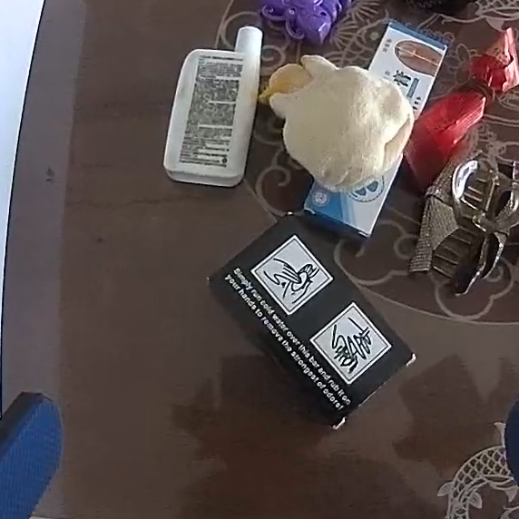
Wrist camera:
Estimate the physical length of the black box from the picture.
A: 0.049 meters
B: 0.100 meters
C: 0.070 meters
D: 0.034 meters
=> B
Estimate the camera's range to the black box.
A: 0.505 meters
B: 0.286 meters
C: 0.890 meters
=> B
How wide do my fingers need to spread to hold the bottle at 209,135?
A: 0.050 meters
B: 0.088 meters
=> A
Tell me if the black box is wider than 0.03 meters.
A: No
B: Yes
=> B
